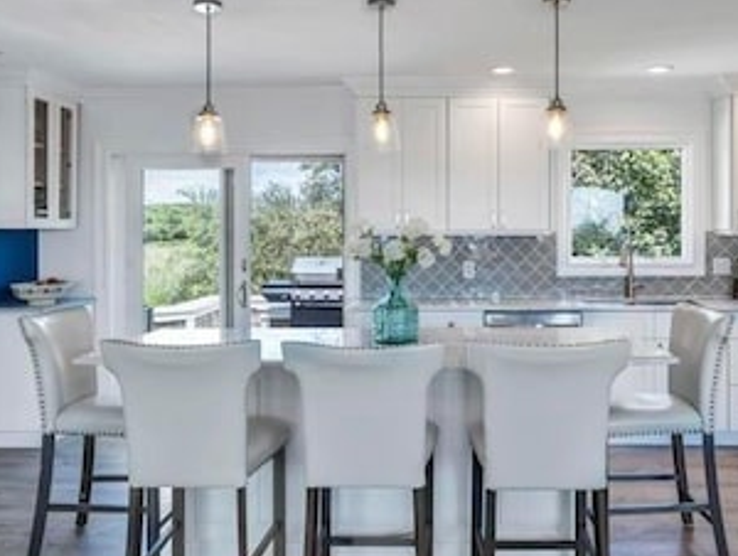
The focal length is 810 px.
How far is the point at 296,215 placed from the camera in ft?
19.3

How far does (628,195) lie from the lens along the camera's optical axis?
569cm

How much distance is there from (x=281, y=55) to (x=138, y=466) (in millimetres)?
2757

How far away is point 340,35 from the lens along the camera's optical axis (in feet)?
14.0

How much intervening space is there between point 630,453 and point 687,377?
5.75 ft

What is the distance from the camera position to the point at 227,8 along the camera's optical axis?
3.76m

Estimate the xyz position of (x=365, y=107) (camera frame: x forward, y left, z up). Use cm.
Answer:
(564, 1, 121)

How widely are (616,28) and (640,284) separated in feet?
7.36

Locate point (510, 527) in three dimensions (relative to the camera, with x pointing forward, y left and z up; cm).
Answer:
(334, -59, -101)

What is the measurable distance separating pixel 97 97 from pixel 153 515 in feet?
11.7

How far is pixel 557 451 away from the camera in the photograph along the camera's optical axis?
8.79ft

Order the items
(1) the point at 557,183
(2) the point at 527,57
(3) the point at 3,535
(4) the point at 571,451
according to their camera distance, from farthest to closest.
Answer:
(1) the point at 557,183, (2) the point at 527,57, (3) the point at 3,535, (4) the point at 571,451

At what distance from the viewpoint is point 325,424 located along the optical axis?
2750 millimetres

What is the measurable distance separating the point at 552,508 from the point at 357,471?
39.1 inches

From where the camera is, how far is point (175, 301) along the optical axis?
6.05m

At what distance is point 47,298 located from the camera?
5533mm

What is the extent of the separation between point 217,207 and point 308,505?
11.9 feet

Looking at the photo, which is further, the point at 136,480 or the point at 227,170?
the point at 227,170

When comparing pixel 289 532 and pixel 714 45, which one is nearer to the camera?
pixel 289 532

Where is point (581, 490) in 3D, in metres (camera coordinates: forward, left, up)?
(2.77, -0.73, -0.72)

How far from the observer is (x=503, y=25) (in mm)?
3984

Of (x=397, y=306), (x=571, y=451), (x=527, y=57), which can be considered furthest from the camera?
(x=527, y=57)

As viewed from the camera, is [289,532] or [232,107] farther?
[232,107]
